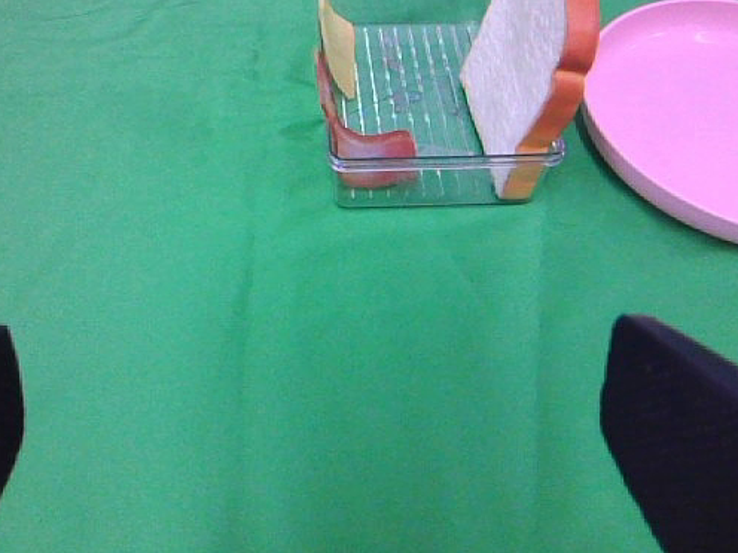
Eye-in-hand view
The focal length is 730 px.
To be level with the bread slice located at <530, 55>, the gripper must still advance 0.299 metres.
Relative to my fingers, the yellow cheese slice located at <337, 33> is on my right.
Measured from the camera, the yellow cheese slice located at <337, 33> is 0.510 metres away.
